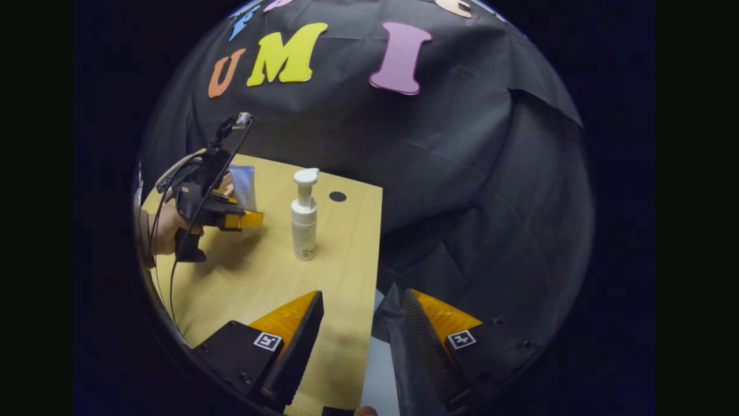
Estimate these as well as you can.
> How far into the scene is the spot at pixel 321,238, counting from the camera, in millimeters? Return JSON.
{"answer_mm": 468}
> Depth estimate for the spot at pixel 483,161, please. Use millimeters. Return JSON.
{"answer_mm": 704}
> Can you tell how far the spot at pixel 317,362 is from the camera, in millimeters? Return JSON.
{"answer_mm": 220}
